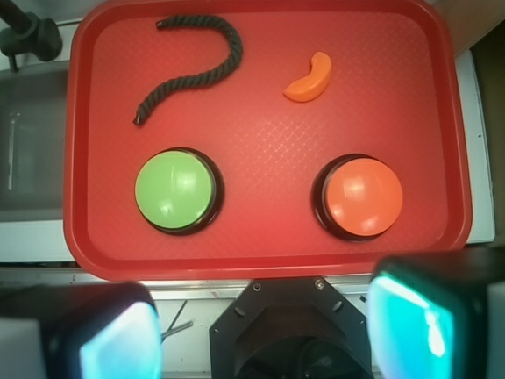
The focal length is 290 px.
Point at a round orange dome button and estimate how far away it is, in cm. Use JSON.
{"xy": [361, 196], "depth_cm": 27.1}
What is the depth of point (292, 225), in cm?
30.6
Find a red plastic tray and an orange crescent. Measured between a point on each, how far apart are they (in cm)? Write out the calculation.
Red plastic tray: at (262, 250), depth ~ 30.5 cm
Orange crescent: at (310, 79), depth ~ 30.7 cm
Difference in the image plane ~ 18.9 cm
Depth difference = 30.7 - 30.5 = 0.2 cm
Distance = sqrt(difference in the image plane**2 + depth difference**2) = sqrt(18.9**2 + 0.2**2) = 18.9 cm
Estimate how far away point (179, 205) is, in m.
0.274
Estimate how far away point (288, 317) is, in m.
0.256
